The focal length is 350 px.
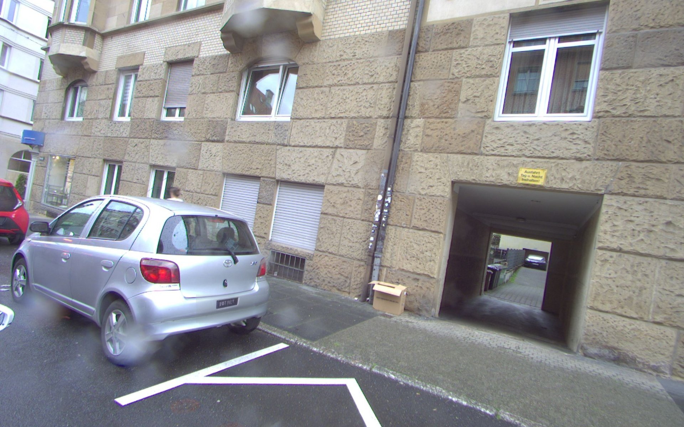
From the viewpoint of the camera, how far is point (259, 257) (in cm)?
408

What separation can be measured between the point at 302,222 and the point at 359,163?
1.87 meters

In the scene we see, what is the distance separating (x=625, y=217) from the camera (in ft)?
16.2

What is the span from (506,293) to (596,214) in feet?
36.9

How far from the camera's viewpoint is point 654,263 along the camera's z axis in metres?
4.74

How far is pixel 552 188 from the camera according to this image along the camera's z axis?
5.40m

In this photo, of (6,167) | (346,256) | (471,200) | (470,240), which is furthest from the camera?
(6,167)

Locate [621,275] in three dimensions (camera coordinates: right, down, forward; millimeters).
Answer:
(3874, 712, 4903)

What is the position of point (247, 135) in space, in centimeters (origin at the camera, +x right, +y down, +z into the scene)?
(-241, -212, 884)

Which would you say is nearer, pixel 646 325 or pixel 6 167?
pixel 646 325

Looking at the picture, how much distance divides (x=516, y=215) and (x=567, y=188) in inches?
189

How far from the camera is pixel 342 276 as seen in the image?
23.5ft

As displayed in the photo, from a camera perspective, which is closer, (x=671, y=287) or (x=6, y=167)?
(x=671, y=287)

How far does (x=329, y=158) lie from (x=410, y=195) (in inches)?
79.0

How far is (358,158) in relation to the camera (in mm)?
7130

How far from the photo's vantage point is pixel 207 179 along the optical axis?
374 inches

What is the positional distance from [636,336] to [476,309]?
5555 millimetres

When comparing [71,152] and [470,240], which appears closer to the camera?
[470,240]

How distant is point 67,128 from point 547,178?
16970mm

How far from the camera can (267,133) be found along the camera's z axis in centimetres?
851

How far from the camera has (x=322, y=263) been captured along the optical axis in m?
7.42

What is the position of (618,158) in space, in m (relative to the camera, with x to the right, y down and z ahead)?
(3.93, -0.89, 5.03)

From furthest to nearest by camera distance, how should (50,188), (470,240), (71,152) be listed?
(50,188)
(71,152)
(470,240)
